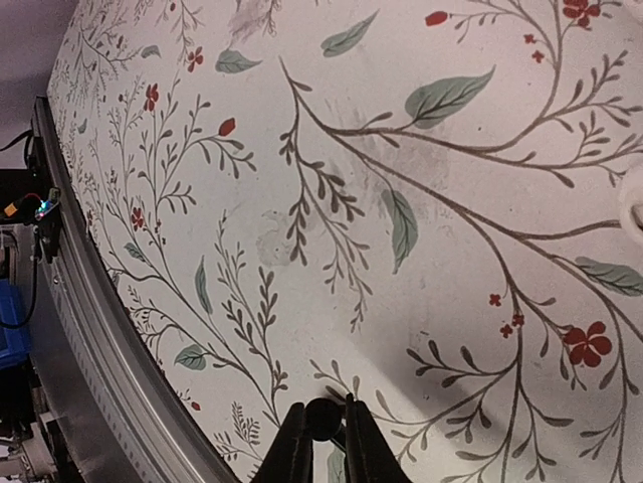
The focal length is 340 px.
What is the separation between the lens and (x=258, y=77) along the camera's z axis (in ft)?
0.45

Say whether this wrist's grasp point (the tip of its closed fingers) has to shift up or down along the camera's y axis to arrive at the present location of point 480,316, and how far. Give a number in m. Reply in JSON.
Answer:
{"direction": "up", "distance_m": 0.029}

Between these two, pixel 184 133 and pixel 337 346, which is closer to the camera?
pixel 337 346

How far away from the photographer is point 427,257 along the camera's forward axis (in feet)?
0.34

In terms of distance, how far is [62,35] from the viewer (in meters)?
0.34

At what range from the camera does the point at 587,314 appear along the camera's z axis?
7.8cm

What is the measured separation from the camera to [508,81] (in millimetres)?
86

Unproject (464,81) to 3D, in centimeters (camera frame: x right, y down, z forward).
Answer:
(4.4, -5.0, 9.3)

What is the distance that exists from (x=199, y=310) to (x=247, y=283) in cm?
4.0

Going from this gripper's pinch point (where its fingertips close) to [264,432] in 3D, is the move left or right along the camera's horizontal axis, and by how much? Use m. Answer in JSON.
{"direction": "left", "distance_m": 0.030}

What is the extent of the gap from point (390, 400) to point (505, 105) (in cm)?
10.6

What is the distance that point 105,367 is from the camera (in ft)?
0.83

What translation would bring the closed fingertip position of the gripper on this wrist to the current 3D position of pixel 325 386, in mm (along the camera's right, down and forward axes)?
(0, 6, 34)

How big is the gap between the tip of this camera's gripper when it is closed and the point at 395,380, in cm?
3.1

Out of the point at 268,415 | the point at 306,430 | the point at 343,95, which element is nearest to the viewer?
the point at 306,430

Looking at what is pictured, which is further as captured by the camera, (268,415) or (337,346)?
(268,415)

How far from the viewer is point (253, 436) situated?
152mm

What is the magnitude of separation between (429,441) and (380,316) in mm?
51

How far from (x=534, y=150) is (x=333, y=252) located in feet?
0.25

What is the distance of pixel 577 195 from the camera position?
0.258 feet

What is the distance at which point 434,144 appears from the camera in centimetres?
10.1

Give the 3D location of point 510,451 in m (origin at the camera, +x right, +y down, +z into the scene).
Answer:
(0.064, 0.072, 0.090)

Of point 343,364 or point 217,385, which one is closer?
point 343,364

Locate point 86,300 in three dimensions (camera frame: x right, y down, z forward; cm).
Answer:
(-21.7, 5.6, 26.1)

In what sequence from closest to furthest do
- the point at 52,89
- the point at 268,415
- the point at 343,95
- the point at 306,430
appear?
the point at 306,430 → the point at 343,95 → the point at 268,415 → the point at 52,89

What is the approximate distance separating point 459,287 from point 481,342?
0.02 meters

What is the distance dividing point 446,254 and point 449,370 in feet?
0.13
